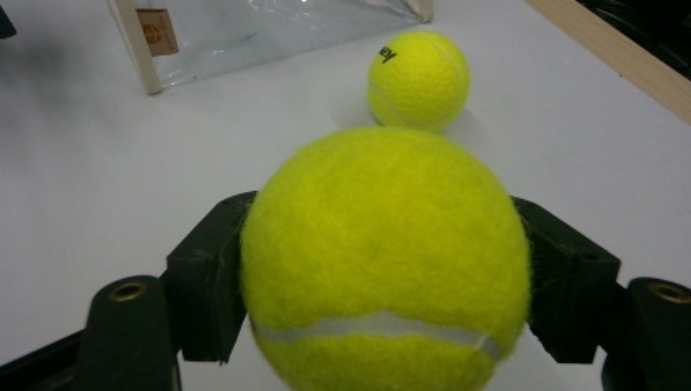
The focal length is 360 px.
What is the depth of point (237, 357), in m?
0.173
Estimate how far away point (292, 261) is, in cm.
6.5
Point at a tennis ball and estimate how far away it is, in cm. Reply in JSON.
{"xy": [385, 272], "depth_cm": 6.1}
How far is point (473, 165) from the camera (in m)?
0.075
